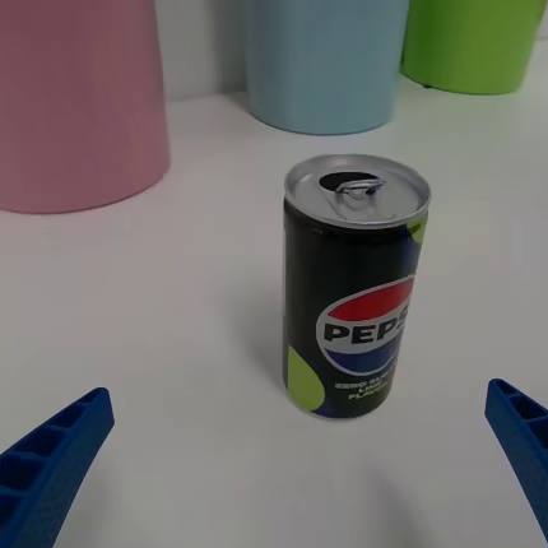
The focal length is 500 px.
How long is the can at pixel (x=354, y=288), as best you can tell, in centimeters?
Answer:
Maybe 11 cm.
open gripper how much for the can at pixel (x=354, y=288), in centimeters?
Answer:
I'd estimate 5 cm.
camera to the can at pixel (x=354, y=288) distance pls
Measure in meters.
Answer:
0.17 m from the camera.
